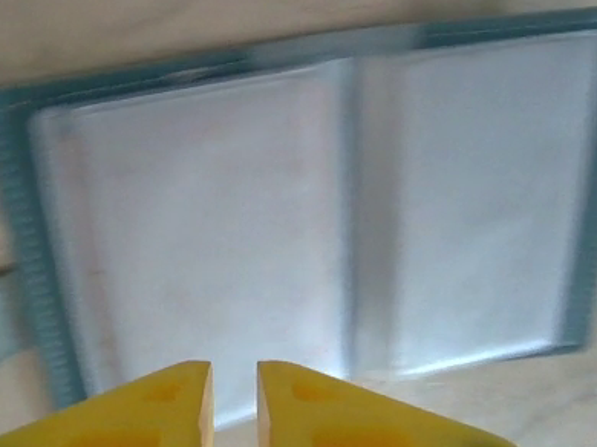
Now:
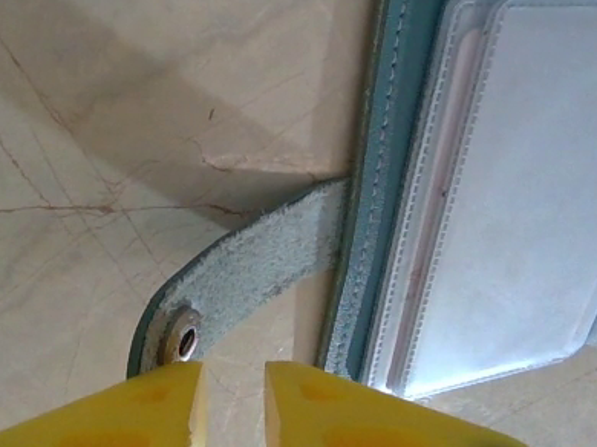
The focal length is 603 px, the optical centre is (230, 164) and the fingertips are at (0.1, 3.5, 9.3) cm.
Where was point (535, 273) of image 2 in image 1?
[241, 322]
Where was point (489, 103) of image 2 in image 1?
[107, 193]
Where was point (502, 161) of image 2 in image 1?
[151, 236]
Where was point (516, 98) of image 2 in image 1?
[139, 183]
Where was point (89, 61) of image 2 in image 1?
out of view
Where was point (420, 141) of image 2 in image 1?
[54, 234]
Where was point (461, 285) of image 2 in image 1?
[161, 344]
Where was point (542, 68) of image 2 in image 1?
[154, 154]
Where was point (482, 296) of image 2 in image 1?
[191, 350]
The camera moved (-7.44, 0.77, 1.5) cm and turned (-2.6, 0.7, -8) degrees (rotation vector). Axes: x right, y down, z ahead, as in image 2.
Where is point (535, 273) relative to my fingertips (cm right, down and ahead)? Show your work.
Match in image 1: (241, 322)
Lens distortion: small
Corrected for the turn = (241, 322) rotated by (2.6, -0.7, 8) degrees = (214, 293)
Parallax in x = 214 − 535 = -321 px
Pixels from centre = 214 − 230 = -16 px
Depth = (focal length × move right − pixels from centre × move ahead) / parallax = (603 × (-7.44) − (-16) × 1.5) / (-321) = (-4486.32 − (-24)) / (-321) = -4462.32 / (-321) = 13.9 cm
Right of the camera = (x − centre x) × depth / focal length = (535 − 230) × 13.9 / 603 = 7.0 cm
Down from the camera = (y − centre y) × depth / focal length = (273 − 164) × 13.9 / 603 = 2.5 cm
From the fingertips = (right, down, depth) − fingertips = (7.0, 2.5, 13.9) − (0.1, 3.5, 9.3) = (6.9, -1.0, 4.6) cm
Would closing now pinch that exact spot? no
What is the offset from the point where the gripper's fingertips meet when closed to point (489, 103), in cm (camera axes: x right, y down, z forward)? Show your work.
Match in image 1: (107, 193)
Lens distortion: small
Corrected for the turn = (107, 193) rotated by (2.6, -0.7, 8) degrees = (98, 148)
Parallax in x = 98 − 489 = -391 px
Pixels from centre = 98 − 230 = -132 px
Depth = (focal length × move right − pixels from centre × move ahead) / parallax = (603 × (-7.44) − (-132) × 1.5) / (-391) = (-4486.32 − (-198)) / (-391) = -4288.32 / (-391) = 11.0 cm
Right of the camera = (x − centre x) × depth / focal length = (489 − 230) × 11.0 / 603 = 4.7 cm
Down from the camera = (y − centre y) × depth / focal length = (103 − 164) × 11.0 / 603 = -1.1 cm
From the fingertips = (right, down, depth) − fingertips = (4.7, -1.1, 11.0) − (0.1, 3.5, 9.3) = (4.6, -4.6, 1.7) cm
Would closing now pinch that exact spot? no
